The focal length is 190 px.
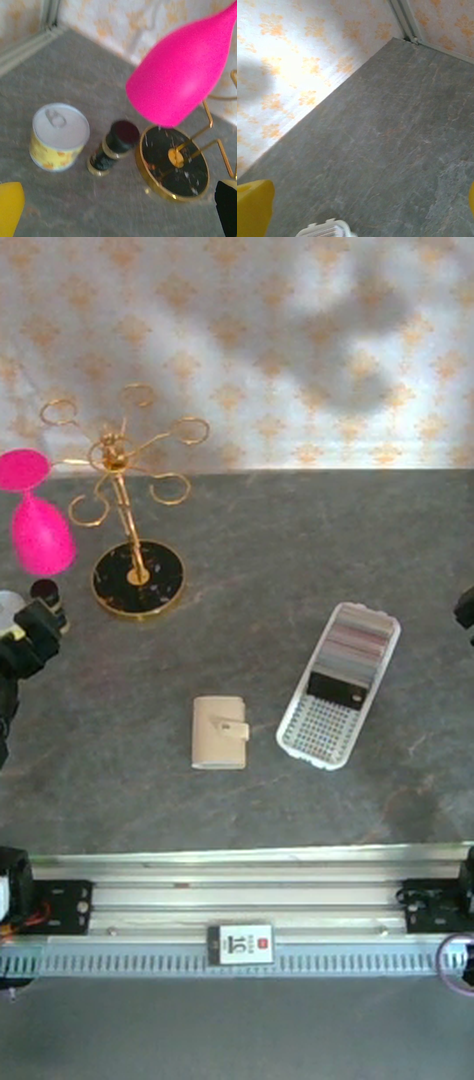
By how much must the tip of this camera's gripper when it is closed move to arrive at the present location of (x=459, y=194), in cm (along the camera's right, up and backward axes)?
(13.0, -6.7, -15.1)

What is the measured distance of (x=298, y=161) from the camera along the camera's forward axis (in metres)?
0.480

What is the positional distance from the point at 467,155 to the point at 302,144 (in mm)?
385

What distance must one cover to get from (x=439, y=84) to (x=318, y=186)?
1.039 ft

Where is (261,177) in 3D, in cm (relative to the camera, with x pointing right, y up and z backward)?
(-24.8, -15.5, -53.2)

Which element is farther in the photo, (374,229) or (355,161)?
(355,161)

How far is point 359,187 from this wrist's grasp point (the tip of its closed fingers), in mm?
263

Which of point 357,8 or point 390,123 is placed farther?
point 357,8

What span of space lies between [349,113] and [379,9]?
0.957 ft

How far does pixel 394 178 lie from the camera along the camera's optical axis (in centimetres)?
31.2

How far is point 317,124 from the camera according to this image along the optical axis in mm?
524

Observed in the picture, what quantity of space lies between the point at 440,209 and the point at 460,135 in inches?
4.56

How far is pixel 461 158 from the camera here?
26.8 centimetres

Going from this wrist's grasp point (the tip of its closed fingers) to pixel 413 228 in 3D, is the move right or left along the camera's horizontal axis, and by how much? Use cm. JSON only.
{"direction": "right", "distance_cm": 7.0}

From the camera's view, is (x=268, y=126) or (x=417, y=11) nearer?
(x=417, y=11)

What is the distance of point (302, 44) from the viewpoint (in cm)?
48.6

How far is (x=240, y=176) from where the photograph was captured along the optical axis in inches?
23.78

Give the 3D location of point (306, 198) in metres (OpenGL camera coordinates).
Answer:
(-0.099, -0.161, -0.399)

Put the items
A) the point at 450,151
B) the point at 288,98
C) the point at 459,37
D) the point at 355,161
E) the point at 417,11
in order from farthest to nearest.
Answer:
the point at 288,98, the point at 417,11, the point at 459,37, the point at 355,161, the point at 450,151

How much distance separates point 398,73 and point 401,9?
0.184 meters

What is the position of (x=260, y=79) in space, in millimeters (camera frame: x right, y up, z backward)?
(-235, 96, -494)

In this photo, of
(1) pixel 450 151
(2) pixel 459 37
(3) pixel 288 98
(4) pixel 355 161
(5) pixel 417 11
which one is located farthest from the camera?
(3) pixel 288 98

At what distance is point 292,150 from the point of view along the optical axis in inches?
20.58

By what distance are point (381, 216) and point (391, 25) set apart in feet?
1.604

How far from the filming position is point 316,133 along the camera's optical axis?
504 mm

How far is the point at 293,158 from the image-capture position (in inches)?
19.67

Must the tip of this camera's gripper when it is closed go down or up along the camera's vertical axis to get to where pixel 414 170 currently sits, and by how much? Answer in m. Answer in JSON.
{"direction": "down", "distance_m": 0.048}
